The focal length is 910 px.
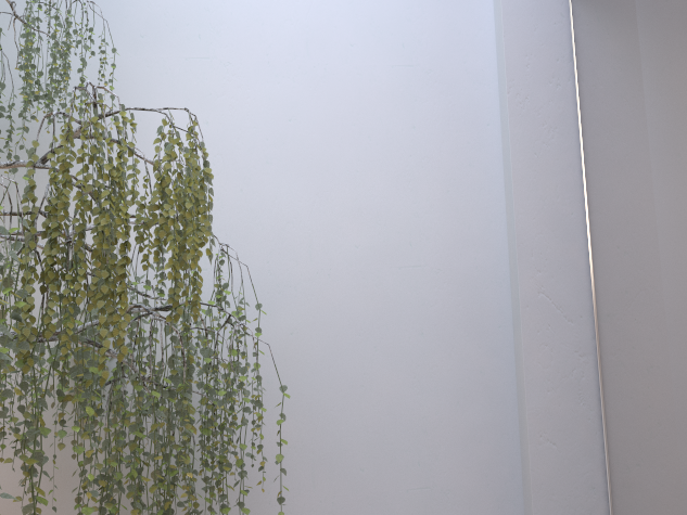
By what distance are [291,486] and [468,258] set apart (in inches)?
43.4

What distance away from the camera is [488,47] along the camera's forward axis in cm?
402

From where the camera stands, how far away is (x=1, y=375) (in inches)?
100

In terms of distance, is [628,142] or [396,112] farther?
[396,112]

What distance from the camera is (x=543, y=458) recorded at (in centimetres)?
325

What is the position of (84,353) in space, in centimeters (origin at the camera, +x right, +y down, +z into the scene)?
(-65, 26, 263)

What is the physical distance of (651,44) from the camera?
2.74 m

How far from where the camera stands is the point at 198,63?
157 inches

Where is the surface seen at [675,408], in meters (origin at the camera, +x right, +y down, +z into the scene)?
(0.93, 0.42, 2.47)

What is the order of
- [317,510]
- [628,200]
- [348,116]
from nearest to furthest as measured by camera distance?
[628,200] < [317,510] < [348,116]

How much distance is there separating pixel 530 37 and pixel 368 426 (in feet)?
5.59

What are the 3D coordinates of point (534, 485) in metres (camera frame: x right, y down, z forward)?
(0.68, 0.82, 3.22)

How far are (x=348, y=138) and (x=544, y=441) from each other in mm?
1481

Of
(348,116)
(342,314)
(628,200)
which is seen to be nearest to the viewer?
(628,200)

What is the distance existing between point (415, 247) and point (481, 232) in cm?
27

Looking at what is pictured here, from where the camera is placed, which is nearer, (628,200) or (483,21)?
(628,200)

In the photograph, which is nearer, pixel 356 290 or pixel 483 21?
pixel 356 290

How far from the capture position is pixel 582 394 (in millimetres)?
3323

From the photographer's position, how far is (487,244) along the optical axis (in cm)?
373

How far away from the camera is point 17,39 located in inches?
159

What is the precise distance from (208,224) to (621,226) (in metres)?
1.35

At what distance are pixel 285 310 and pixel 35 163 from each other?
117cm

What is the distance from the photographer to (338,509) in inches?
134
